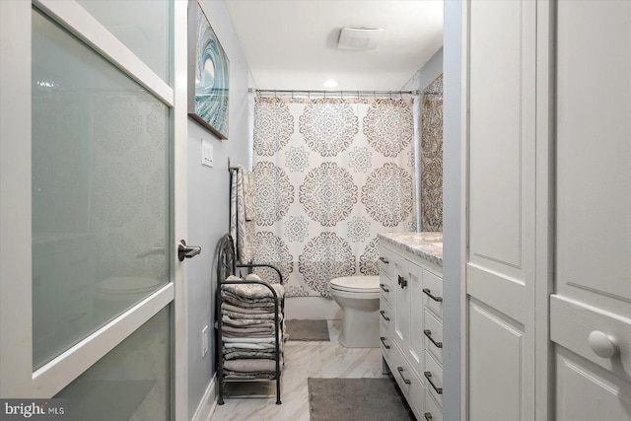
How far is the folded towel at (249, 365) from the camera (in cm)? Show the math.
Endpoints: (223, 365), (275, 365)
True span ~ 29.1 cm
Span in pixels = 275 - 223 = 52 px
Focal length ~ 370 px
Distance from the camera = focal length * true span / span in pixels = 370 * 29.1 / 52 = 207.1 cm
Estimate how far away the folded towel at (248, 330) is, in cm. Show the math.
Endpoints: (222, 330), (274, 330)
True span ~ 29.1 cm
Span in pixels = 274 - 222 = 52 px
Distance from the camera = focal length * true span / span in pixels = 370 * 29.1 / 52 = 207.1 cm
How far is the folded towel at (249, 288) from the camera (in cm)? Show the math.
Endpoints: (224, 285), (284, 294)
True span ~ 33.9 cm
Span in pixels = sqrt((284 - 224)**2 + (294 - 285)**2) = 61 px
Distance from the camera = focal length * true span / span in pixels = 370 * 33.9 / 61 = 205.6 cm
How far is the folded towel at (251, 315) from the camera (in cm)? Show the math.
Endpoints: (222, 314), (274, 316)
True span ~ 28.7 cm
Span in pixels = sqrt((274 - 222)**2 + (316 - 314)**2) = 52 px
Distance from the camera = focal length * true span / span in pixels = 370 * 28.7 / 52 = 204.2 cm
